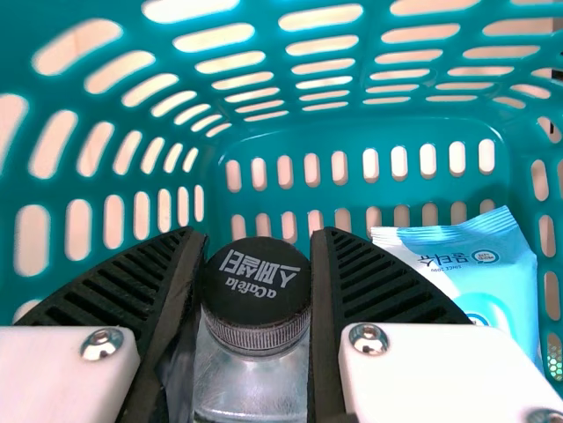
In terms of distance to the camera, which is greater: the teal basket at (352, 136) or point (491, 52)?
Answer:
the teal basket at (352, 136)
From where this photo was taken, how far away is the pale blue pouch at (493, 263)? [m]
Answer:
0.177 metres
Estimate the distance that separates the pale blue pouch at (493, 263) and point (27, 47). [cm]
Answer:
20.9 centimetres
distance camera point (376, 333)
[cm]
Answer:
6.8 centimetres
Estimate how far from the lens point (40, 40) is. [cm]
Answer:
8.7 centimetres
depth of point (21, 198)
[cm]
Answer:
10.5 centimetres
